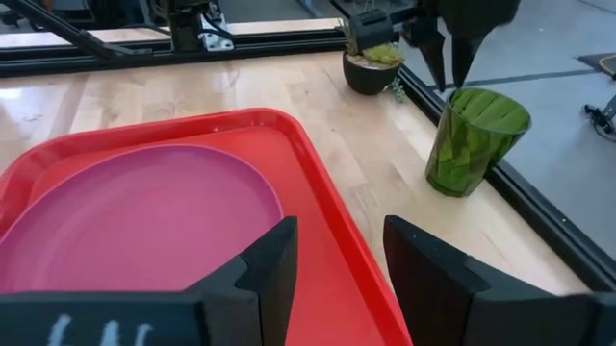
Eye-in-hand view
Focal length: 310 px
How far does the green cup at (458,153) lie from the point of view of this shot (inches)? around 14.0 in
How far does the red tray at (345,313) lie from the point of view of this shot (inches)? around 11.2 in
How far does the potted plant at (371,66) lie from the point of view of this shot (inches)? around 19.9 in
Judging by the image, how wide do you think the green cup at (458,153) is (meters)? around 0.079 m
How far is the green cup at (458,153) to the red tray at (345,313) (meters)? around 0.217 m
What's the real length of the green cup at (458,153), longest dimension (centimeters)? around 13.2 cm
